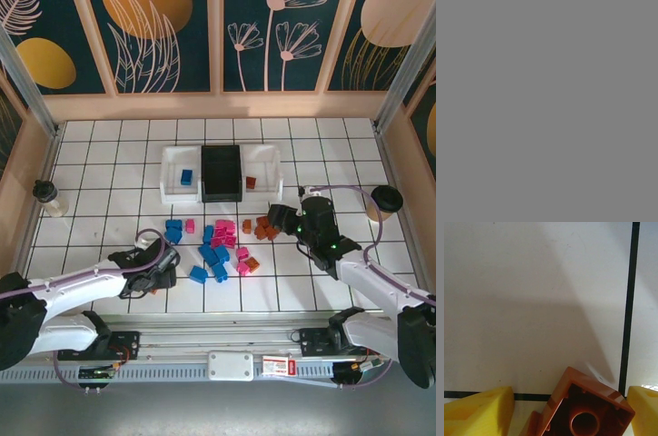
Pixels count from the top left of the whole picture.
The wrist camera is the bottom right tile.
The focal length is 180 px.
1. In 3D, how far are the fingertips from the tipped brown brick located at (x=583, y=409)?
About 2.1 centimeters straight-line.
